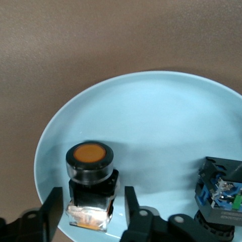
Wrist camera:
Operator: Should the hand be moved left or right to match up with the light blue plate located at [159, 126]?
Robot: right
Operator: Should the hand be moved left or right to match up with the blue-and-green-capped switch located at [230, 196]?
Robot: right
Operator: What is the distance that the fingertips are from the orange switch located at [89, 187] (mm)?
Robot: 25
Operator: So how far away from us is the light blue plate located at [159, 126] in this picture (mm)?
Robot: 145
